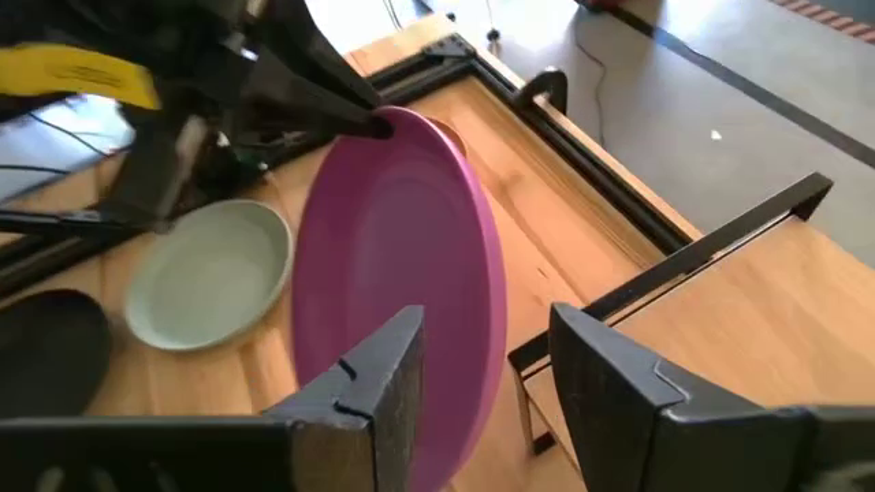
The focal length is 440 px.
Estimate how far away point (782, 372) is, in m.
0.218
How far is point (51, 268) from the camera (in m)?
0.539
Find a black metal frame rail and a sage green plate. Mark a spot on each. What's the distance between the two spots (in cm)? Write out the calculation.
Black metal frame rail: at (37, 257), depth ≈ 54.1 cm
Sage green plate: at (211, 278), depth ≈ 49.3 cm
Gap across the image ≈ 24.3 cm
Depth gap = 54.1 - 49.3 = 4.8 cm
Total distance = √(gap across the image² + depth gap²) = √(24.3² + 4.8²) = 24.8 cm
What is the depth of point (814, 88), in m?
1.699
